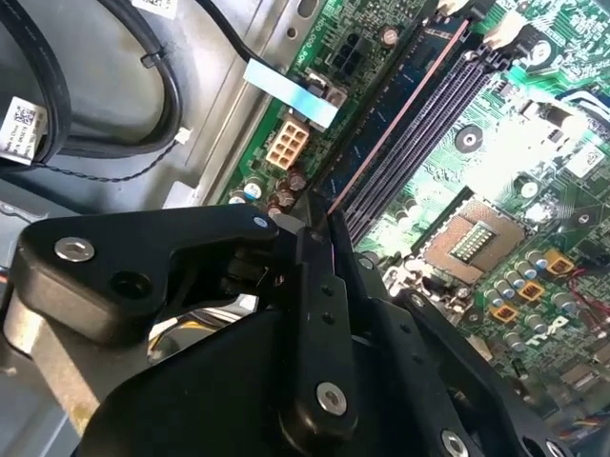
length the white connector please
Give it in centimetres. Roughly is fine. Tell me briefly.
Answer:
End to end, the white connector spans about 2 centimeters.
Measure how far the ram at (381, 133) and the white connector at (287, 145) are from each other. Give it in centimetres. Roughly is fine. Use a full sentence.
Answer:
Between the ram and the white connector, the distance is 4 centimeters.
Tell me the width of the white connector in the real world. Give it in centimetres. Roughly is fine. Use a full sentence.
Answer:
The real width of the white connector is roughly 1 centimeter.
